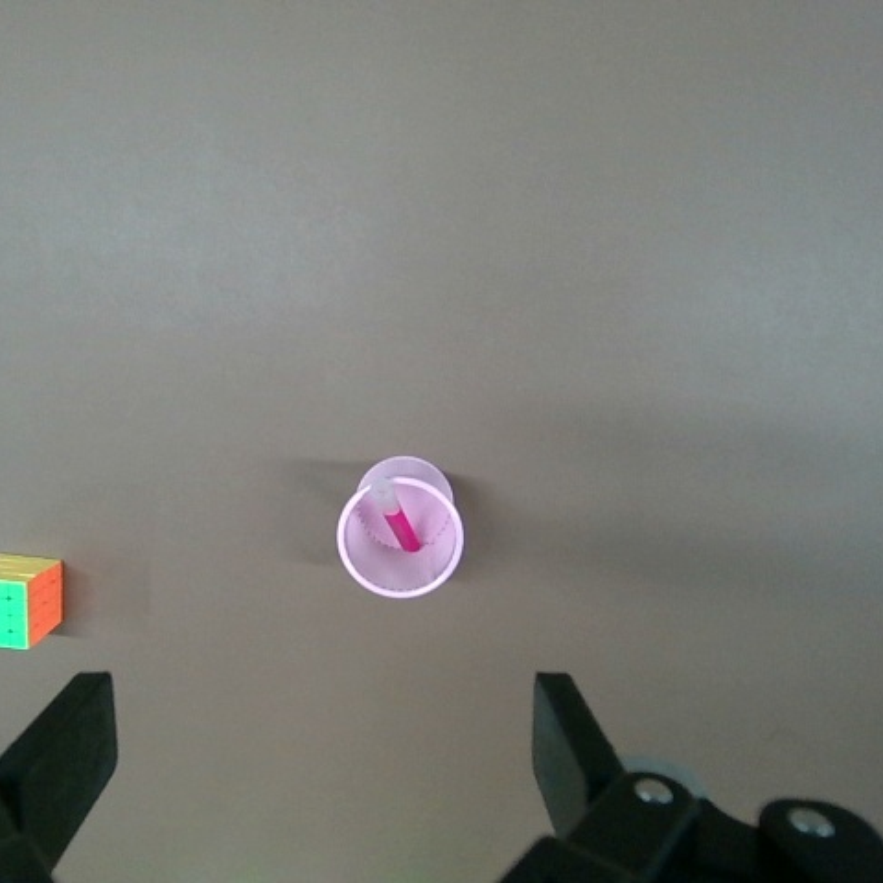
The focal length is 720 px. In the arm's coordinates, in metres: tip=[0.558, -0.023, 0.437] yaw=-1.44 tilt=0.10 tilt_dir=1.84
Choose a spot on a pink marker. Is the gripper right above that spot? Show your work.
Pink marker: pixel (383, 492)
Spot straight below the gripper: (404, 477)
Gap right in the picture ≈ -0.012 m
Gap up in the picture ≈ -0.001 m
Picture right, in the arm's axes = (cos(yaw), sin(yaw)) = (cos(-1.44), sin(-1.44)) = (0.130, -0.991)
Picture up, in the arm's axes = (-sin(yaw), cos(yaw)) = (0.991, 0.130)
Move = gap right · picture right + gap up · picture up = -0.012 · (0.130, -0.991) + (-0.001) · (0.991, 0.130) = (-0.003, 0.012) m
Target = tip + move = (0.558, -0.023) + (-0.003, 0.012) = (0.555, -0.011) m
Length of the move = √((-0.003)² + 0.012²) = 0.012 m
Lined up (within 0.02 m)? 0.012 < 0.02, so yes
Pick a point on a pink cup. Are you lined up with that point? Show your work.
Pink cup: pixel (390, 571)
Spot straight below the gripper: (404, 477)
Gap right in the picture ≈ -0.012 m
Gap up in the picture ≈ -0.074 m
Picture right, in the arm's axes = (cos(yaw), sin(yaw)) = (cos(-1.44), sin(-1.44)) = (0.130, -0.991)
Picture up, in the arm's axes = (-sin(yaw), cos(yaw)) = (0.991, 0.130)
Move = gap right · picture right + gap up · picture up = -0.012 · (0.130, -0.991) + (-0.074) · (0.991, 0.130) = (-0.075, 0.002) m
Target = tip + move = (0.558, -0.023) + (-0.075, 0.002) = (0.483, -0.021) m
Length of the move = √((-0.075)² + 0.002²) = 0.075 m
Lined up (within 0.02 m)? 0.075 ≥ 0.02, so no
